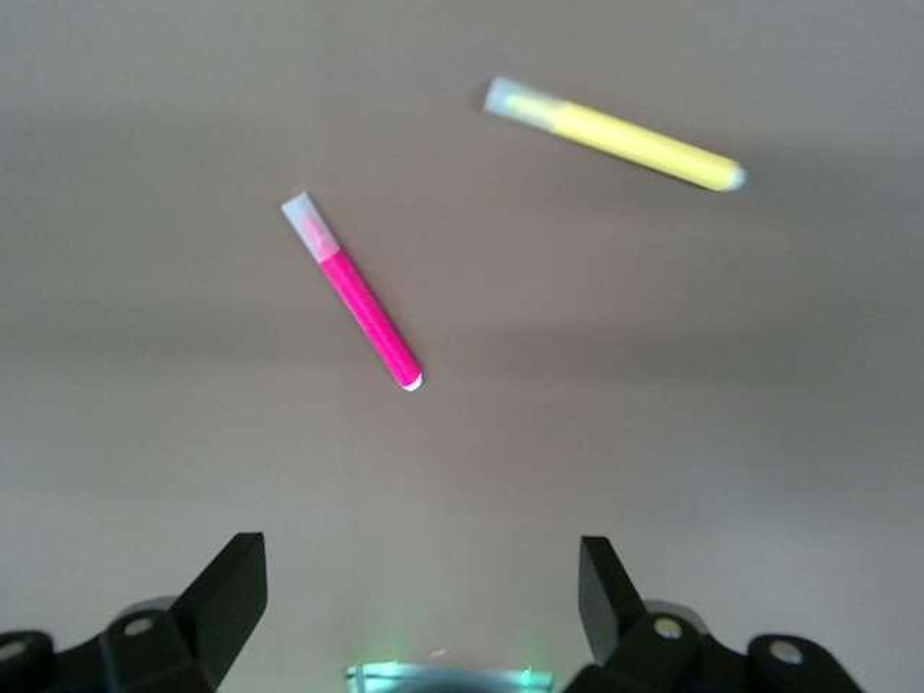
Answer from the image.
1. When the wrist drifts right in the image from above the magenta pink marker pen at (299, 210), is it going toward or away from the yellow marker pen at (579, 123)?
Toward
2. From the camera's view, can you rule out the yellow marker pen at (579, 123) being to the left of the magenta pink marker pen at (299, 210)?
Yes
